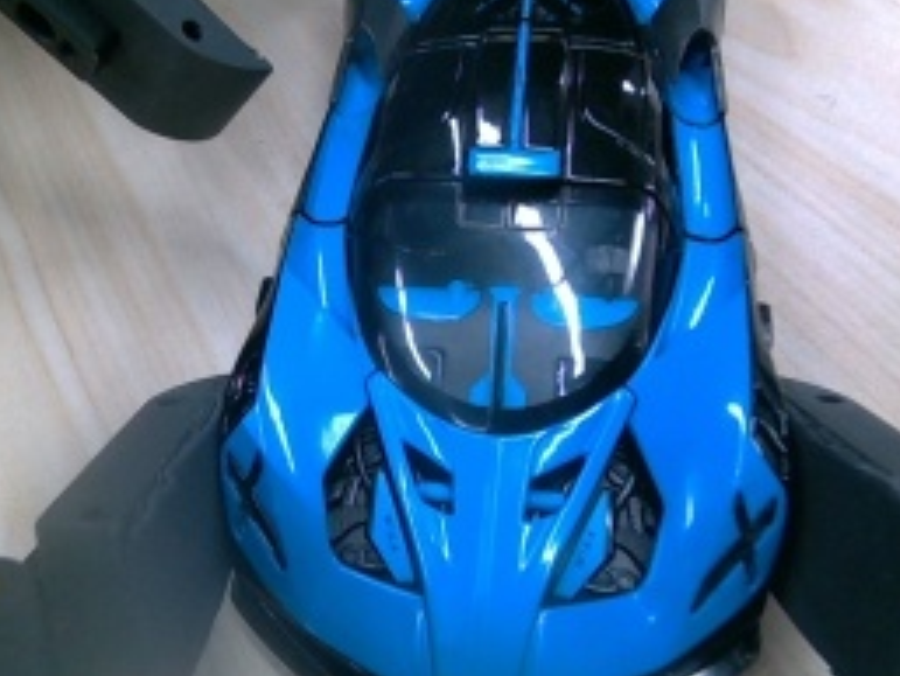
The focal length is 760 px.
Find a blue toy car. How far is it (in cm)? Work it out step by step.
Position in the image: (506, 450)
Opposite edges: (243, 355), (768, 355)
Span in pixels = 768 - 243 = 525 px
Real span ≈ 5.7 cm
Distance = focal length * real span / span in pixels = 760 * 5.7 / 525 = 8.3 cm
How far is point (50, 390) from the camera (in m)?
0.13
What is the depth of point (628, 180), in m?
0.08
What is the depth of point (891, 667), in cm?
6.6
